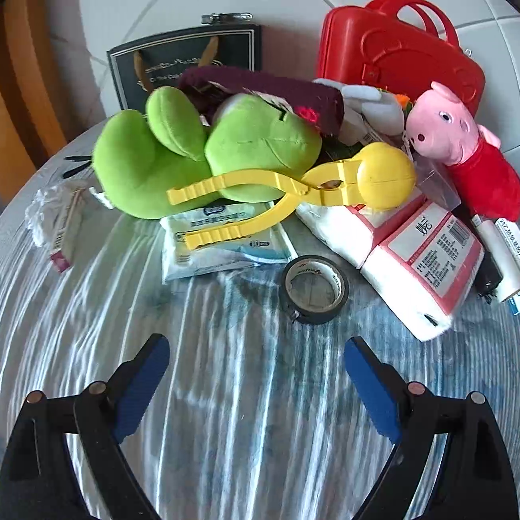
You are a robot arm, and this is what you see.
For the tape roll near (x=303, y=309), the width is 54 mm.
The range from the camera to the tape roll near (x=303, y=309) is 175 mm.
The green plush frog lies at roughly 164 mm from the camera.
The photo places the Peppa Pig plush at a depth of 164 mm.
